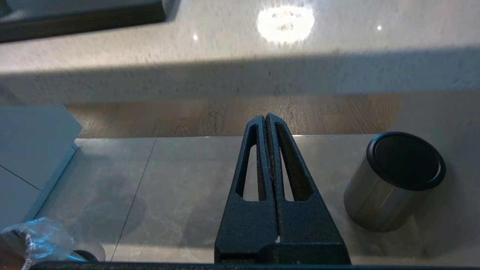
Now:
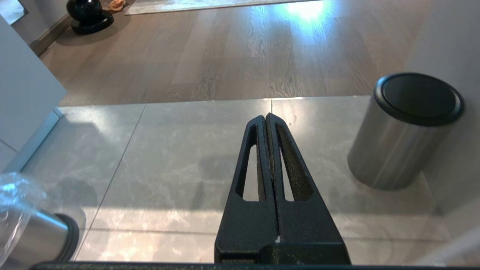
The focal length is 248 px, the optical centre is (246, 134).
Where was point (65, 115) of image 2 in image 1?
[80, 147]
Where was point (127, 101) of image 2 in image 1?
[138, 135]
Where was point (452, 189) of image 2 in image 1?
[436, 237]
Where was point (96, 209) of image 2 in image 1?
[115, 246]
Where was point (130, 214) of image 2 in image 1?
[145, 251]
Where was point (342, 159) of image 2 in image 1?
[339, 200]
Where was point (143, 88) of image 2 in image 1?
[153, 121]
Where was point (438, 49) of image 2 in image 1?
[426, 107]
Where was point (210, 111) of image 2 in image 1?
[217, 147]
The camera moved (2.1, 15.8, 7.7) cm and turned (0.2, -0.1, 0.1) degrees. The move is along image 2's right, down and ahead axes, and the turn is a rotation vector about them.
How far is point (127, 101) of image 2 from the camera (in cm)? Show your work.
In image 1: (138, 135)
Lens distortion: small
With the camera's turn undone = (138, 135) rotated by (-0.2, 0.1, -0.1) degrees = (139, 136)
Shift in y = 136 − 101 = 35 px
Pixels from centre = 136 − 134 = 2 px
Depth = (focal length × move down − pixels from centre × move ahead) / shift = (248 × 15.8 − 2 × 7.7) / 35 = (3918.4 − 15.4) / 35 = 3903 / 35 = 111.5 cm
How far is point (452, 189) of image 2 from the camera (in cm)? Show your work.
In image 1: (436, 237)
Lens distortion: small
With the camera's turn undone = (436, 237) rotated by (-0.2, 0.1, -0.1) degrees = (437, 238)
Shift in y = 238 − 189 = 49 px
Pixels from centre = 238 − 134 = 104 px
Depth = (focal length × move down − pixels from centre × move ahead) / shift = (248 × 15.8 − 104 × 7.7) / 49 = (3918.4 − 800.8) / 49 = 3117.6 / 49 = 63.6 cm
